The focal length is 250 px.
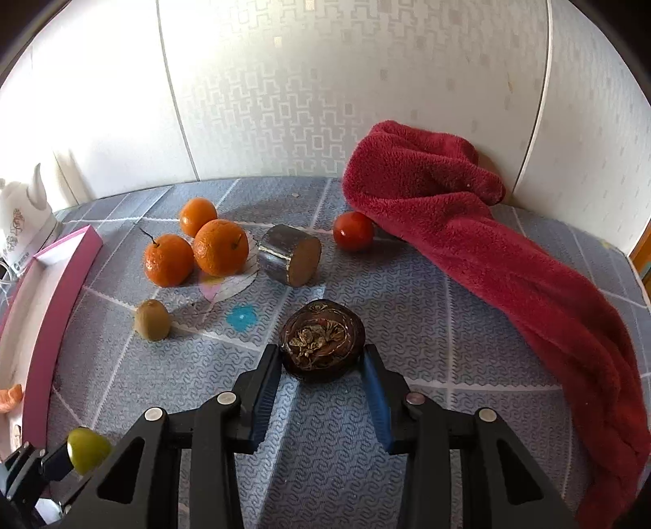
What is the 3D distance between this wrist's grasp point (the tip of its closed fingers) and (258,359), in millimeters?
36

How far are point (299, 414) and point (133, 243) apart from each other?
9.36 inches

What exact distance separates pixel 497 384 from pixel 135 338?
0.787 ft

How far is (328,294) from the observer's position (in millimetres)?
158

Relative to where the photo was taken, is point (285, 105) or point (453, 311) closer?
point (453, 311)

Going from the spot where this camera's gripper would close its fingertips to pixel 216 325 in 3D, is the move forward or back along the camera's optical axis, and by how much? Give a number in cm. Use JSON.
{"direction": "forward", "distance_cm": 1.9}

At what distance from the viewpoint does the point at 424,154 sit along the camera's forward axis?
0.14 metres

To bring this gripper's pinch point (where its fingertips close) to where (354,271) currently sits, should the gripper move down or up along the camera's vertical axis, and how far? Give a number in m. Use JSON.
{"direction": "up", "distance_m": 0.045}

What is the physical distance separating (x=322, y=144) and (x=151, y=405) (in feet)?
0.88

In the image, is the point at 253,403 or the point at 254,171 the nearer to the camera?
the point at 253,403

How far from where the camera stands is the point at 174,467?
5.4 cm

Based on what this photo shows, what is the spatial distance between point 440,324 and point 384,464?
0.286ft

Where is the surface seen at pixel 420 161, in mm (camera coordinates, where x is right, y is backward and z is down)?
(64, -137, -78)

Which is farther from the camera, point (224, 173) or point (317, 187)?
point (224, 173)

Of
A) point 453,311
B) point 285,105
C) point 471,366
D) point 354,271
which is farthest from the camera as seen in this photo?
point 285,105

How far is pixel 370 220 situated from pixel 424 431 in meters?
0.14

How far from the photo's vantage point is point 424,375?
12.2 cm

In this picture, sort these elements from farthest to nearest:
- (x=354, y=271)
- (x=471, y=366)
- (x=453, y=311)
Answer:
1. (x=354, y=271)
2. (x=453, y=311)
3. (x=471, y=366)

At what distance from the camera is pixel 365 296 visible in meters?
0.16

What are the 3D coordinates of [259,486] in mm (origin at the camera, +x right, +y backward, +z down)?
(-29, -89, 98)

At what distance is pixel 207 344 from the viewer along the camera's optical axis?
0.14 meters

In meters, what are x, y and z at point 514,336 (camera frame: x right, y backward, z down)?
(0.130, -0.128, 0.035)

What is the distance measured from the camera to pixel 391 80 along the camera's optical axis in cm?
16.3

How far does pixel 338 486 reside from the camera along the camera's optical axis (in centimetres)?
9.0

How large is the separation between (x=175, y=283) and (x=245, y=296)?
5.8 cm

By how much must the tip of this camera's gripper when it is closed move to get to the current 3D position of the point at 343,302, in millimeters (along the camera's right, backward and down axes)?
(13, -25, -25)

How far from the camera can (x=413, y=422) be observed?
0.226ft
